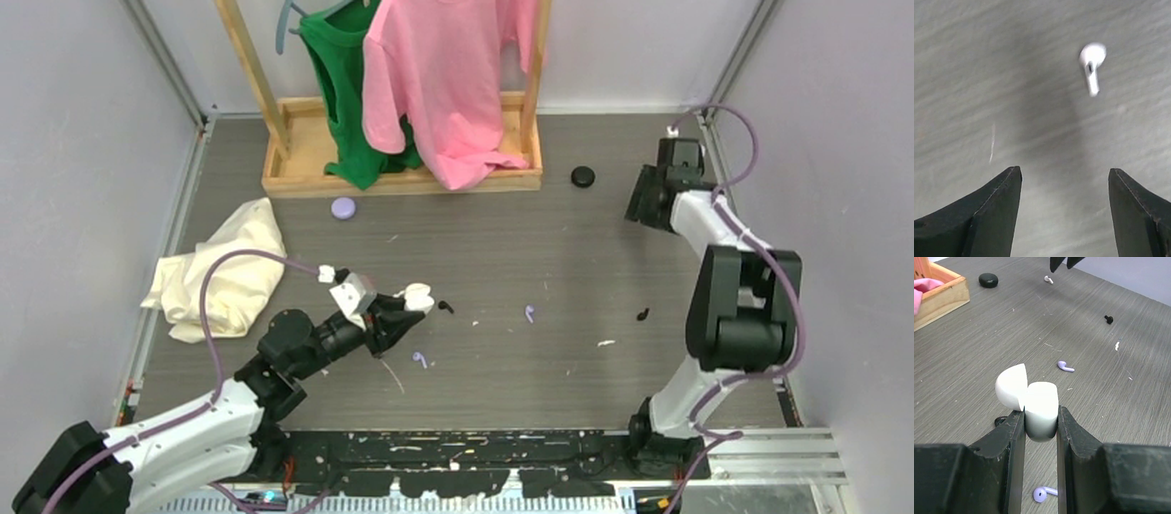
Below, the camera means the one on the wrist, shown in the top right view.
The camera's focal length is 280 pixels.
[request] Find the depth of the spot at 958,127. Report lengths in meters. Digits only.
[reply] 0.212
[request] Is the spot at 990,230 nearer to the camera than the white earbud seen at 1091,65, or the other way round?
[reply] spot at 990,230
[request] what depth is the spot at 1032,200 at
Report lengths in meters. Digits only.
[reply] 0.217
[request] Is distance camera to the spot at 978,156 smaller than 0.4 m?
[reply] yes
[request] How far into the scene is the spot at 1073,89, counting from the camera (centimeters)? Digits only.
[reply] 19.9
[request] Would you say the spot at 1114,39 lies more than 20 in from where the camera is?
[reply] no
